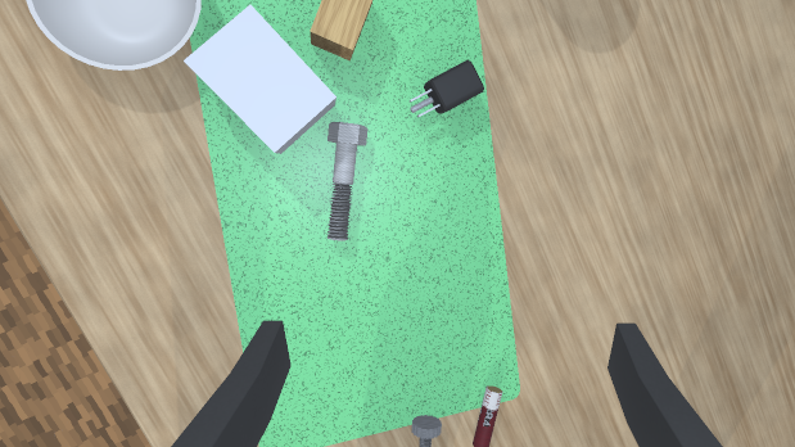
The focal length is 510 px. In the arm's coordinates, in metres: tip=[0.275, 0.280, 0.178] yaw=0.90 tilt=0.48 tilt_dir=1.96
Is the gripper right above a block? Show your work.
Block: pixel (262, 80)
Spot straight below the gripper: (368, 229)
Error right in the image ≈ -0.071 m
Error up in the image ≈ 0.104 m
Image right, in the arm's axes = (cos(yaw), sin(yaw)) = (cos(0.90), sin(0.90)) = (0.622, 0.783)
Image up, in the arm's axes = (-sin(yaw), cos(yaw)) = (-0.783, 0.622)
Move = error right × image right + error up × image up = -0.071 × (0.622, 0.783) + 0.104 × (-0.783, 0.622) = (-0.126, 0.009) m
Goal = tip + move = (0.275, 0.280) + (-0.126, 0.009) = (0.149, 0.289) m
Distance to move = √((-0.126)² + 0.009²) = 0.126 m
Lined up (within 0.02 m)? 0.126 ≥ 0.02, so no
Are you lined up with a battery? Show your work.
Battery: pixel (487, 418)
Spot straight below the gripper: (368, 229)
Error right in the image ≈ 0.097 m
Error up in the image ≈ -0.159 m
Image right, in the arm's axes = (cos(yaw), sin(yaw)) = (cos(0.90), sin(0.90)) = (0.622, 0.783)
Image up, in the arm's axes = (-sin(yaw), cos(yaw)) = (-0.783, 0.622)
Move = error right × image right + error up × image up = 0.097 × (0.622, 0.783) + (-0.159) × (-0.783, 0.622) = (0.185, -0.023) m
Goal = tip + move = (0.275, 0.280) + (0.185, -0.023) = (0.460, 0.257) m
Distance to move = √(0.185² + (-0.023)²) = 0.186 m
Lined up (within 0.02 m)? 0.186 ≥ 0.02, so no
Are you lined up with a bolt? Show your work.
Bolt: pixel (343, 174)
Spot straight below the gripper: (368, 229)
Error right in the image ≈ -0.019 m
Error up in the image ≈ 0.043 m
Image right, in the arm's axes = (cos(yaw), sin(yaw)) = (cos(0.90), sin(0.90)) = (0.622, 0.783)
Image up, in the arm's axes = (-sin(yaw), cos(yaw)) = (-0.783, 0.622)
Move = error right × image right + error up × image up = -0.019 × (0.622, 0.783) + 0.043 × (-0.783, 0.622) = (-0.045, 0.012) m
Goal = tip + move = (0.275, 0.280) + (-0.045, 0.012) = (0.230, 0.292) m
Distance to move = √((-0.045)² + 0.012²) = 0.047 m
Lined up (within 0.02 m)? 0.047 ≥ 0.02, so no
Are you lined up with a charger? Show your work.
Charger: pixel (450, 89)
Spot straight below the gripper: (368, 229)
Error right in the image ≈ 0.058 m
Error up in the image ≈ 0.107 m
Image right, in the arm's axes = (cos(yaw), sin(yaw)) = (cos(0.90), sin(0.90)) = (0.622, 0.783)
Image up, in the arm's axes = (-sin(yaw), cos(yaw)) = (-0.783, 0.622)
Move = error right × image right + error up × image up = 0.058 × (0.622, 0.783) + 0.107 × (-0.783, 0.622) = (-0.048, 0.112) m
Goal = tip + move = (0.275, 0.280) + (-0.048, 0.112) = (0.227, 0.392) m
Distance to move = √((-0.048)² + 0.112²) = 0.122 m
Lined up (within 0.02 m)? 0.122 ≥ 0.02, so no
